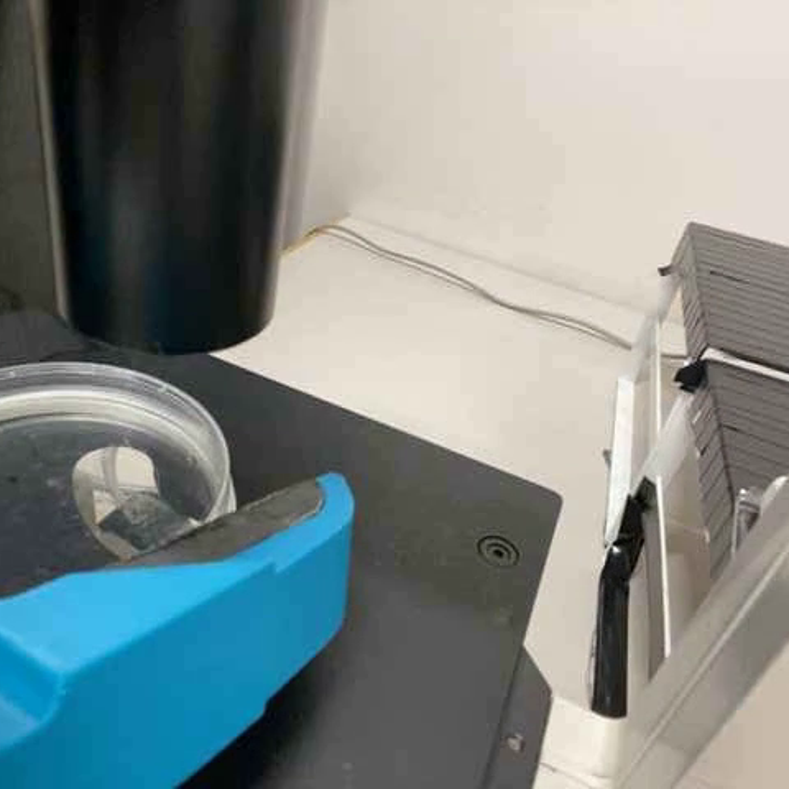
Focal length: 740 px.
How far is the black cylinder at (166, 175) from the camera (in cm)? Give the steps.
Actual size ≈ 3.9 cm
Endpoints: (58, 175), (281, 175)
Size in the image = 281 - 58 = 223 px
Depth = focal length · actual size / size in the image = 740 · 3.9 / 223 = 12.9 cm
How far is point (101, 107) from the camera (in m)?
0.120
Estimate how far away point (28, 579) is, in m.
0.174
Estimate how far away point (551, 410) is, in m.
0.618
